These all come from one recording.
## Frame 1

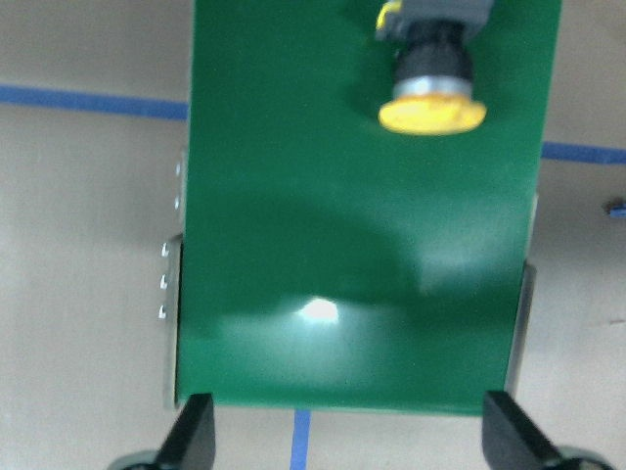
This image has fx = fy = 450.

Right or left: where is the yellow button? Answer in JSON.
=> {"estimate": "right"}
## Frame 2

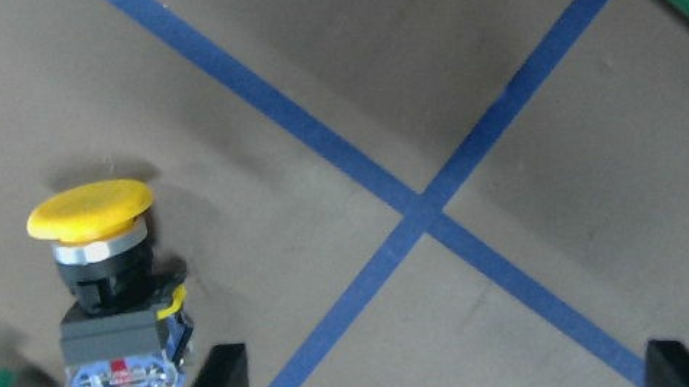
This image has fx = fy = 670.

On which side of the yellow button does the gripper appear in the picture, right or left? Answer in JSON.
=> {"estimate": "right"}
